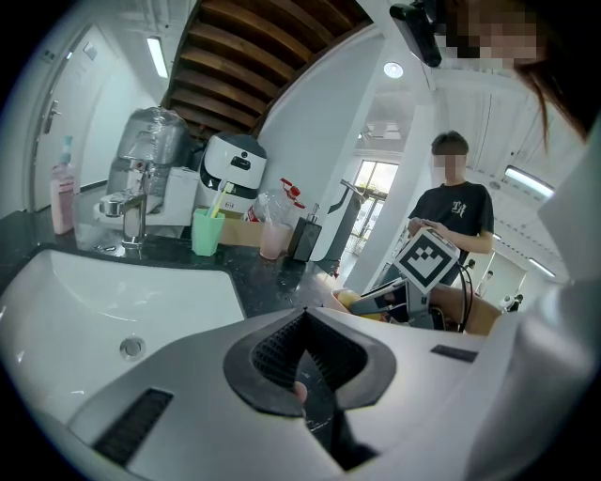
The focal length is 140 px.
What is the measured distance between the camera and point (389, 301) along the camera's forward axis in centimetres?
19.4

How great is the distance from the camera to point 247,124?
5.165 feet

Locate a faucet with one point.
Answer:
(126, 211)

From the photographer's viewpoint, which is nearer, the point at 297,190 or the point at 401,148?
the point at 297,190

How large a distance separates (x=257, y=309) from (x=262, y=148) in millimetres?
1369

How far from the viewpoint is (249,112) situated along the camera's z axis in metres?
1.45

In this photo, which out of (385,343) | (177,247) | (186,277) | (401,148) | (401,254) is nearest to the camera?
(385,343)

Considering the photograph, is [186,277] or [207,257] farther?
[207,257]

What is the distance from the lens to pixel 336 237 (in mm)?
1402

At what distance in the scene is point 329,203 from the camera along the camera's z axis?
837 millimetres

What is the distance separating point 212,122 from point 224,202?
58.92 inches

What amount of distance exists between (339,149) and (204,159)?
107.2 cm

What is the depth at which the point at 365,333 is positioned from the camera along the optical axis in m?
0.06

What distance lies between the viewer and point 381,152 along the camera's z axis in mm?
4619

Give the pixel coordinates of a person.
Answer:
(451, 207)

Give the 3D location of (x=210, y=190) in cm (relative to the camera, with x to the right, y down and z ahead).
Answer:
(-71.3, -37.6, 97.2)

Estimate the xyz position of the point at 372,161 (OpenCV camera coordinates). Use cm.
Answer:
(289.2, -315.4, 504.0)

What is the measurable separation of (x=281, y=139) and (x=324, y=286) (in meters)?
1.51

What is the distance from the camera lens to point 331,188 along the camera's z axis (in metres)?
0.80
